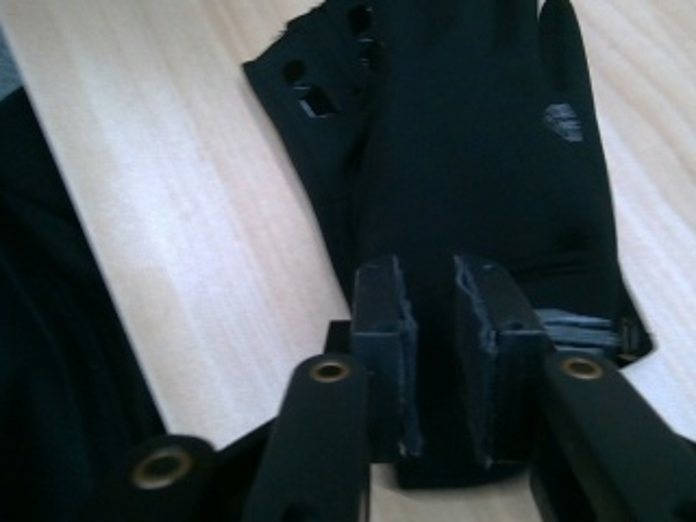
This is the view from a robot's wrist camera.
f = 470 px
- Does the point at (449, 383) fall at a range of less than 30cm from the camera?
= yep
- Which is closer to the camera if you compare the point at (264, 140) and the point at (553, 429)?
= point at (553, 429)
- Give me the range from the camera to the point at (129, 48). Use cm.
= 21.3
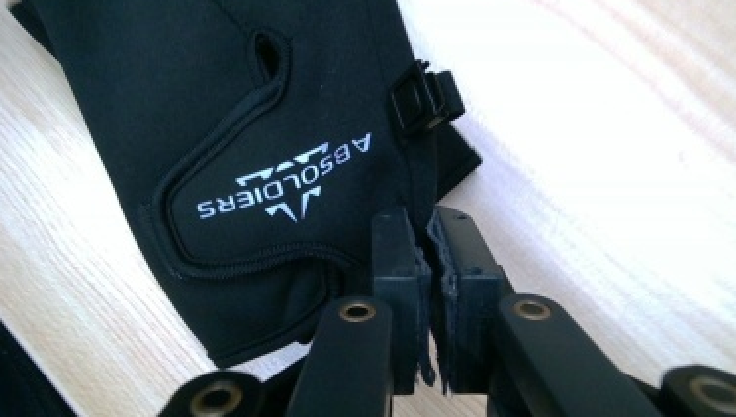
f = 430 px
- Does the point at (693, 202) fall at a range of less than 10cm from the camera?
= nope
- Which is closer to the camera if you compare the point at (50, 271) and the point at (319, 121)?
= point at (319, 121)
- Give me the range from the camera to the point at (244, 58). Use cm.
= 11.7
